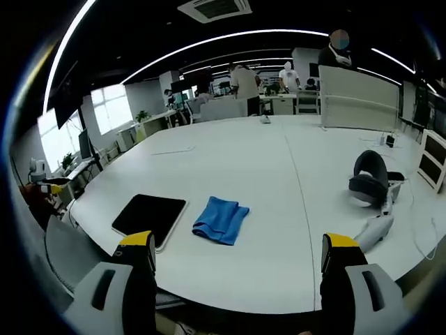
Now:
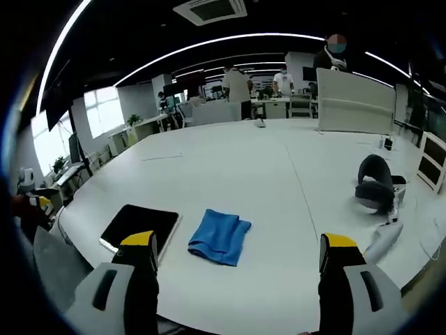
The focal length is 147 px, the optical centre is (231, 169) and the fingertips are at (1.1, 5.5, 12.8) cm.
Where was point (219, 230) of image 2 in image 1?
[220, 214]
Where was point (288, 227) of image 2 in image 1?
[282, 214]
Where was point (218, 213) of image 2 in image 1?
[220, 200]
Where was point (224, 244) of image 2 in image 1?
[224, 226]
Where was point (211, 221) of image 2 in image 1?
[214, 207]
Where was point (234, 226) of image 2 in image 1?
[234, 211]
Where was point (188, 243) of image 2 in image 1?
[193, 225]
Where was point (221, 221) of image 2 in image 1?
[222, 207]
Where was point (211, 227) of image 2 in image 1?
[213, 212]
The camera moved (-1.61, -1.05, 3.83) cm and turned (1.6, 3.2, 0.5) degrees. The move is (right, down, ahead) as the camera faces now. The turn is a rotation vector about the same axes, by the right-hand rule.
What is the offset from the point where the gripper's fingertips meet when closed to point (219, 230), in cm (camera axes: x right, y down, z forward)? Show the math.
Same point in image 1: (220, 214)
Lens distortion: too large to triangulate
Depth ≈ 25.6 cm
Right of the camera ≈ -2.1 cm
Down from the camera ≈ 11.2 cm
Offset = (right, down, depth) - fingertips = (-2.1, 11.2, 25.6) - (1.1, 5.5, 12.8) = (-3.2, 5.7, 12.8) cm
Between the fingers? no
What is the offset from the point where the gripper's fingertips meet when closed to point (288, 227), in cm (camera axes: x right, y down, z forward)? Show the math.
Same point in image 1: (282, 214)
Lens distortion: too large to triangulate
Depth ≈ 25.5 cm
Right of the camera ≈ 11.1 cm
Down from the camera ≈ 11.3 cm
Offset = (right, down, depth) - fingertips = (11.1, 11.3, 25.5) - (1.1, 5.5, 12.8) = (10.0, 5.8, 12.7) cm
Between the fingers? no
